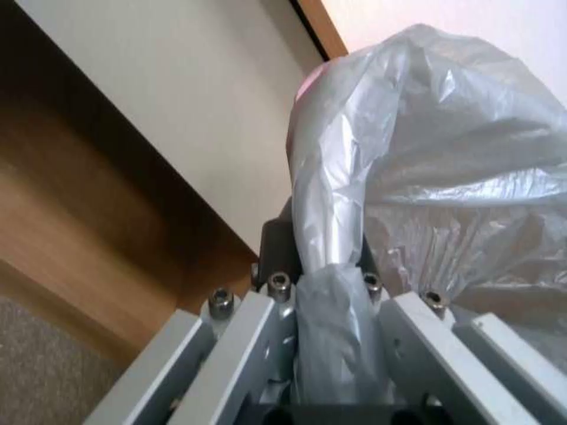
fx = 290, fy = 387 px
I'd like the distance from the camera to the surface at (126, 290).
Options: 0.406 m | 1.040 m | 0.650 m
0.406 m
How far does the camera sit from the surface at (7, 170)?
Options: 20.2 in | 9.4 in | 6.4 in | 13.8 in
13.8 in
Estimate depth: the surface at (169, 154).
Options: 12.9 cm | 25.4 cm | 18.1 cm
25.4 cm
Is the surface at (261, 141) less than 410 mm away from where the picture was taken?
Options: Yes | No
Yes
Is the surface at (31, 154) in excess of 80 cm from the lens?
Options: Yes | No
No
